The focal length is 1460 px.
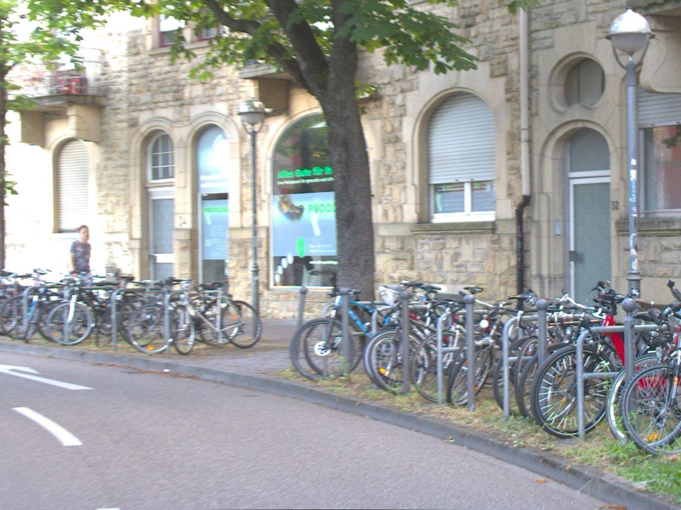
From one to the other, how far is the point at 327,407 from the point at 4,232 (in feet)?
63.2

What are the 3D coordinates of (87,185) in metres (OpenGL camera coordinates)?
(-5.40, 1.49, -31.14)

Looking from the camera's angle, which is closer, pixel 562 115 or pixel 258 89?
pixel 562 115

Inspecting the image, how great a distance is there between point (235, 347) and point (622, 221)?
5.70 m

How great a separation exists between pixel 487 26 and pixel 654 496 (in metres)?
14.2

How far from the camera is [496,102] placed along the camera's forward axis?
21.9 meters

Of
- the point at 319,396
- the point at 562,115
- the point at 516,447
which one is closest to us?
the point at 516,447

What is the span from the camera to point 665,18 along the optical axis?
57.1 ft

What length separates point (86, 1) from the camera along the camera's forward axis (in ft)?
73.2

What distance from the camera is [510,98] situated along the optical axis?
2164 cm

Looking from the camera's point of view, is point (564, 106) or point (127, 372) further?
point (564, 106)

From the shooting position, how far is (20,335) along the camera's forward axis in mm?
23530

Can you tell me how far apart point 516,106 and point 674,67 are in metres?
4.15

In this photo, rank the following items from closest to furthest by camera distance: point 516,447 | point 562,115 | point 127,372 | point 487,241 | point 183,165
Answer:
point 516,447 < point 127,372 < point 562,115 < point 487,241 < point 183,165

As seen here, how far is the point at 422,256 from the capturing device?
23.5 metres

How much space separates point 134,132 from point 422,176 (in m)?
8.53

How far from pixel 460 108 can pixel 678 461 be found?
1381cm

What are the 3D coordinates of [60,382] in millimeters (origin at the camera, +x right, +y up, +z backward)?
(-3336, -1515, -17328)

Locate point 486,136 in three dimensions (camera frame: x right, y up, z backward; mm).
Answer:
(2243, 1806, -22414)

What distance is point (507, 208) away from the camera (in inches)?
857

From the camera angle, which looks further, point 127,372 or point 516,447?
point 127,372

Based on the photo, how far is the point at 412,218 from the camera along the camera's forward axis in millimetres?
23824

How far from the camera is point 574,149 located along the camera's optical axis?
68.2 feet
